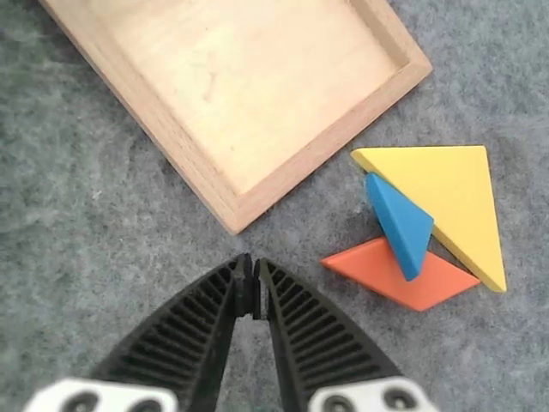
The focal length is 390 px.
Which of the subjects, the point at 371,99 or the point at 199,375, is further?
the point at 371,99

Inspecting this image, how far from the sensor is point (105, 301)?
0.138m

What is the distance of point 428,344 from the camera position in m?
0.171

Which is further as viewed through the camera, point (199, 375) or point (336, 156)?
point (336, 156)

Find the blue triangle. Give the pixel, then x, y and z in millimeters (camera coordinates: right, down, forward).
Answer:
(399, 224), at (52, 9, 158)

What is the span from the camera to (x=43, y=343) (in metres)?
0.130

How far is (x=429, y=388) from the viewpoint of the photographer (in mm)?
168

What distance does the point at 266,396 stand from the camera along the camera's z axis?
0.148 metres

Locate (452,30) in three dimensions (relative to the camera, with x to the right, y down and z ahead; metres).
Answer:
(0.093, -0.087, 0.199)

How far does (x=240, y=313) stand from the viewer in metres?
0.119

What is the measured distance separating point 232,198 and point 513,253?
14.3cm

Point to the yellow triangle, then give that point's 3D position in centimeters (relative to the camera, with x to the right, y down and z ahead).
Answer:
(449, 202), at (8.0, 0.0, 17.4)

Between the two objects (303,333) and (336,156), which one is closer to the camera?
(303,333)

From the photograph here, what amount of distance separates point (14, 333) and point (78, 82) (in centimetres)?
9.0

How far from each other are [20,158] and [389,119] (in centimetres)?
15.1

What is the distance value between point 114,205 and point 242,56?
0.260ft

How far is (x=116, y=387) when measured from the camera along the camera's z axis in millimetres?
71

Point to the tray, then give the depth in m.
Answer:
(249, 86), 0.161 m

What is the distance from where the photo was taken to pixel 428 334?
0.172 meters

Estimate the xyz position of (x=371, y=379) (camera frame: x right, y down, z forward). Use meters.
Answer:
(0.020, 0.035, 0.078)
